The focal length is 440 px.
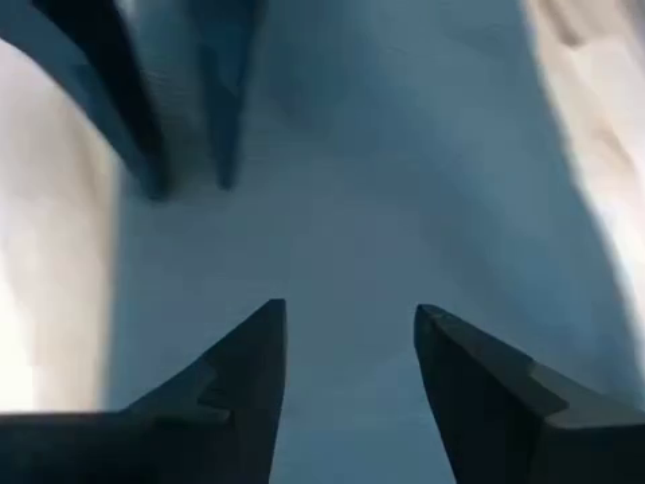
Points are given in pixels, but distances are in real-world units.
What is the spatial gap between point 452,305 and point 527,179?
6.7cm

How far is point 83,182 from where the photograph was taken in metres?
0.170

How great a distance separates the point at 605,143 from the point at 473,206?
0.244 feet

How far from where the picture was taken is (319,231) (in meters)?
0.174

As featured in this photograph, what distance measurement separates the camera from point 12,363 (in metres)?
0.151

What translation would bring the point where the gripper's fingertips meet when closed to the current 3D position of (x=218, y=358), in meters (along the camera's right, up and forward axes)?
(-0.025, 0.000, -0.038)

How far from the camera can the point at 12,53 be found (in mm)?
181

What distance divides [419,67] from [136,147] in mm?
129

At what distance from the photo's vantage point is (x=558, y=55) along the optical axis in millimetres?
210

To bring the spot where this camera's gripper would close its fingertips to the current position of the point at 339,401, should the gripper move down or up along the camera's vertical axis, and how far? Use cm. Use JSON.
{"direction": "down", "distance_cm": 4.0}

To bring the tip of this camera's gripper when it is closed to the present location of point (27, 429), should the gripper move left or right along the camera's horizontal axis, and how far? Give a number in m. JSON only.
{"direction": "left", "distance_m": 0.031}

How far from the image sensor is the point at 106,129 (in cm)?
13.6

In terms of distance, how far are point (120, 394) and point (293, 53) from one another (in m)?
0.156

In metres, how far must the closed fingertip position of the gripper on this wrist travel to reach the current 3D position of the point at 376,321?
0.061

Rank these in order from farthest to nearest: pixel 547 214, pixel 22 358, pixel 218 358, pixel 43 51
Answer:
1. pixel 547 214
2. pixel 22 358
3. pixel 43 51
4. pixel 218 358

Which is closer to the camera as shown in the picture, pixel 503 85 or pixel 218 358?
pixel 218 358

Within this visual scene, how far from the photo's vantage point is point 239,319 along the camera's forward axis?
0.163m

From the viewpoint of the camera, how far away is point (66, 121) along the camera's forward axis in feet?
0.576

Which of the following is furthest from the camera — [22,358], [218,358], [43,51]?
[22,358]

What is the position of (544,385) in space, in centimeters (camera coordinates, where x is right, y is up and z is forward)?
(3.4, -2.2, 6.6)

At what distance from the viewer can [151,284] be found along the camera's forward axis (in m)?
0.163

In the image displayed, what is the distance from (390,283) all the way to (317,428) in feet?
0.199

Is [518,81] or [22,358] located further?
[518,81]

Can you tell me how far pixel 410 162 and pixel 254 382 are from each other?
13.9 centimetres

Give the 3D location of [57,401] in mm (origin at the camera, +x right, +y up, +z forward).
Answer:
(-94, -57, 150)

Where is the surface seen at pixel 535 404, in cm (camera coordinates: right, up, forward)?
(3.0, -2.3, 6.1)
